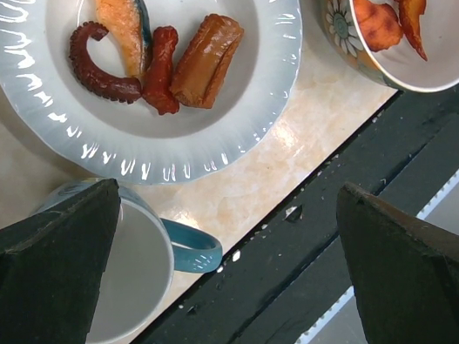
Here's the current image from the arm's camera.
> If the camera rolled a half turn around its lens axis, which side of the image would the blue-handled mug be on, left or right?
Right.
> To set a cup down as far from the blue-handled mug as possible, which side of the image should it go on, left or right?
Right.
